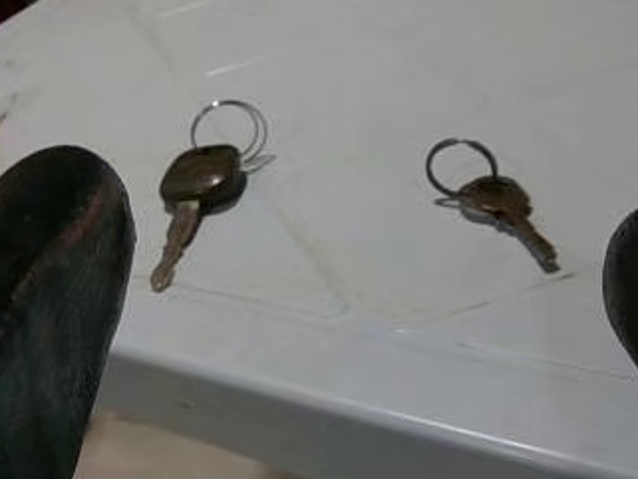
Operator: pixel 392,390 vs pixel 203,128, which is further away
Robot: Pixel 203,128 is further.
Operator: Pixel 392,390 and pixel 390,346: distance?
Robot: My estimate is 18 mm.
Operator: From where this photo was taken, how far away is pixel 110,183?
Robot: I'd say 97 mm.
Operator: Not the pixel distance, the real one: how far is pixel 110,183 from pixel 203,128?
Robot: approx 300 mm
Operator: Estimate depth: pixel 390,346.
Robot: It's about 259 mm away.
